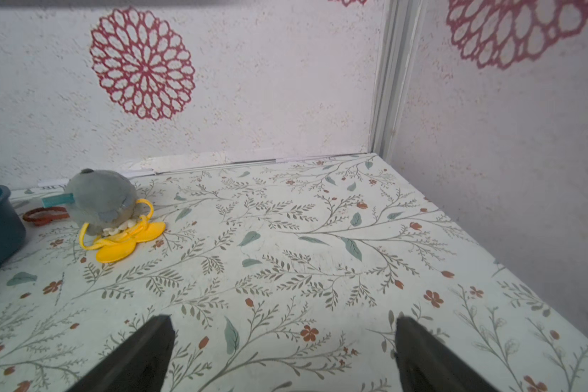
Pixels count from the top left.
How much more forward travel do the fingers need to be level with the grey plush toy at (102, 197)?
A. 0.197 metres B. 0.066 metres C. 0.038 metres D. 0.115 metres
A. 0.197 metres
